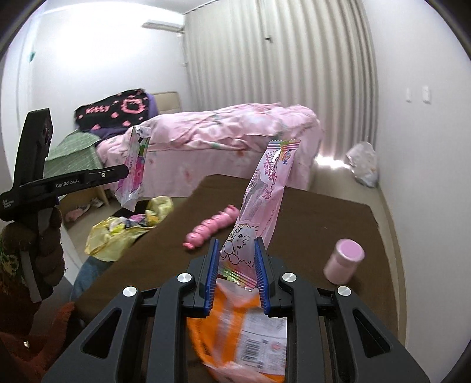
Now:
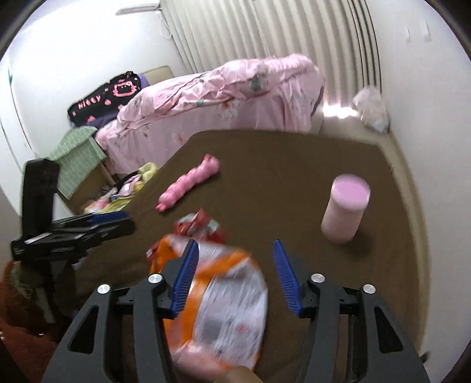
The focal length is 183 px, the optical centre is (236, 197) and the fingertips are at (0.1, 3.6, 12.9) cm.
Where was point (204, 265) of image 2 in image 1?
[243, 300]
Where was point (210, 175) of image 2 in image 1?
[232, 223]
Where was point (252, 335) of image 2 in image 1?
[280, 350]
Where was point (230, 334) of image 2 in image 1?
[266, 351]
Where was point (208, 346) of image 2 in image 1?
[250, 360]
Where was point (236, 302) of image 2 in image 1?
[268, 326]
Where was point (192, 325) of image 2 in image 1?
[235, 346]
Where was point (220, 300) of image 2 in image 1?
[256, 326]
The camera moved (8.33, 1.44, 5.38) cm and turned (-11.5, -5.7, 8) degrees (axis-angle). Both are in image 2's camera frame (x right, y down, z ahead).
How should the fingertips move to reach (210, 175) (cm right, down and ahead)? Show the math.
Same point in image 1: (232, 223)
Lens distortion: small
Corrected for the turn = (232, 223) rotated by (11.5, 5.7, -8) degrees = (251, 185)
Parallax in x = 251 - 210 = 41 px
Pixels from centre = 251 - 236 = 15 px
Depth = (focal length · move right - pixels from centre · move ahead) / parallax = (183 · 8.33 - 15 · 5.38) / 41 = (1524.39 - 80.7) / 41 = 1443.69 / 41 = 35.2 cm
Right of the camera = (x - centre x) · depth / focal length = (210 - 236) · 35.2 / 183 = -5.0 cm
Down from the camera = (y - centre y) · depth / focal length = (175 - 197) · 35.2 / 183 = -4.2 cm
Offset = (right, down, depth) - fingertips = (-5.0, -4.2, 35.2) - (0.1, 3.6, 12.9) = (-5.1, -7.8, 22.3) cm
Would the fingertips close on that exact spot? no
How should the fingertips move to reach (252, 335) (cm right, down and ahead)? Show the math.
Same point in image 1: (280, 350)
Lens distortion: too large to triangulate
Depth ≈ 13.5 cm
Right of the camera ≈ 1.5 cm
Down from the camera ≈ 12.9 cm
Offset = (right, down, depth) - fingertips = (1.5, 12.9, 13.5) - (0.1, 3.6, 12.9) = (1.4, 9.3, 0.6) cm
Would the fingertips close on that exact spot? no
